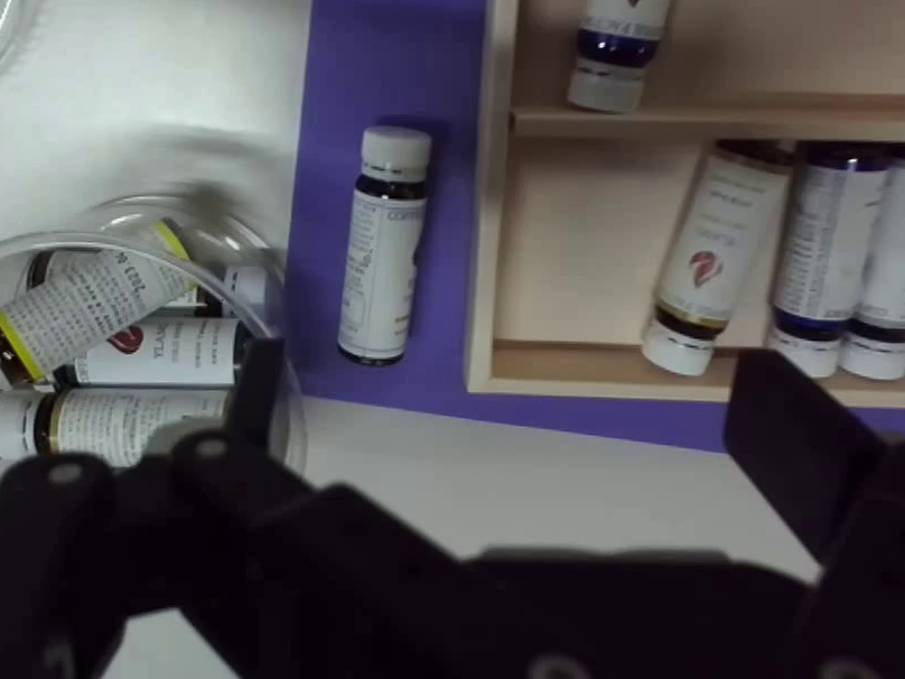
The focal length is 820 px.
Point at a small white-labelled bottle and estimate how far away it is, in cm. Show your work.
Pixel: (391, 198)
Edge pixels: (368, 365), (399, 127)
Size in the image = sqrt((399 - 368)**2 + (365 - 127)**2) = 240 px
True size ~ 7.9 cm
Depth = focal length * true size / size in the image = 820 * 7.9 / 240 = 27.0 cm
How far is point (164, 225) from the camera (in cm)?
25.2
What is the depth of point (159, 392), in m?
0.25
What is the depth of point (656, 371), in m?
0.28
